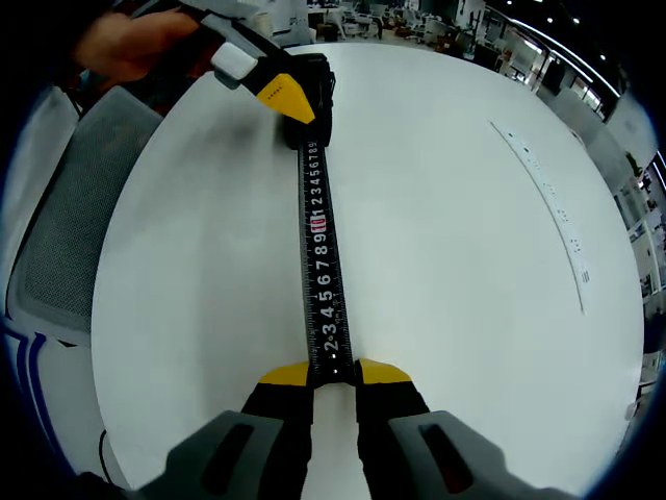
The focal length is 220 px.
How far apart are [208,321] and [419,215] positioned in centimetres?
18.1

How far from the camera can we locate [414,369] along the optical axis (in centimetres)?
12.4

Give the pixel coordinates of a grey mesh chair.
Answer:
(73,230)

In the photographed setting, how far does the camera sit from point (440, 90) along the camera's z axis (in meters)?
0.265

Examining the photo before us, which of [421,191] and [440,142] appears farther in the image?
[440,142]

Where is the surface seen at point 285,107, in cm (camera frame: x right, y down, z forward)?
(-3.8, -11.2, 13.4)

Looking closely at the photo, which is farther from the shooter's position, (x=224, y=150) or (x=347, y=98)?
(x=347, y=98)

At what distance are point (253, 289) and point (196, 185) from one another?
13.5 cm

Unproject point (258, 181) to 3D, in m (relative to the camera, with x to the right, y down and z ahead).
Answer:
(-0.070, -0.069, 0.181)

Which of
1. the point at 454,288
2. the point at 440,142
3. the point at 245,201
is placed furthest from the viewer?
the point at 440,142

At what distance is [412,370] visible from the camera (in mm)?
124

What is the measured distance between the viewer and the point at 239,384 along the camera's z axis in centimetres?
12.1

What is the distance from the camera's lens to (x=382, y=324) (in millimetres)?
136

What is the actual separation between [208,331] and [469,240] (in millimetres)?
214

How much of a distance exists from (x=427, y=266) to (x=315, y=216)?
0.086m

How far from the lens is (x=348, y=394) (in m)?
0.119

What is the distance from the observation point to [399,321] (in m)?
0.136

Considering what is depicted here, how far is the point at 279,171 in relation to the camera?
0.185 meters
